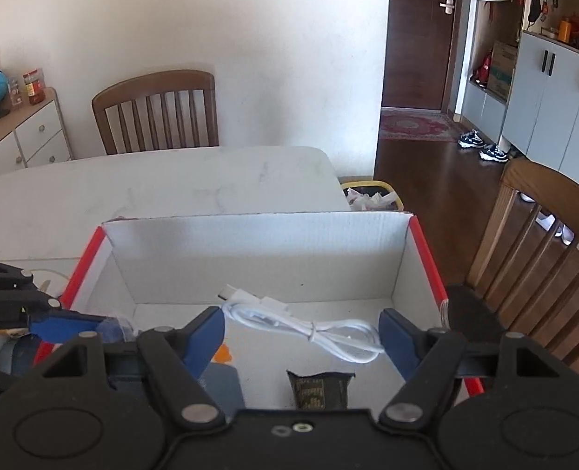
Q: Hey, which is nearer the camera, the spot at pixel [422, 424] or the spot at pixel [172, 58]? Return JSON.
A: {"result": "spot at pixel [422, 424]"}
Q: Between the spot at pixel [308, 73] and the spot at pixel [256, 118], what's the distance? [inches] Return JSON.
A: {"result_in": 10.0}
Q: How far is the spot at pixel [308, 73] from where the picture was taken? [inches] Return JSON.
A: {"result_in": 44.5}
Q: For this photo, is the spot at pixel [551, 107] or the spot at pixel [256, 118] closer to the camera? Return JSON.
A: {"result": "spot at pixel [256, 118]"}
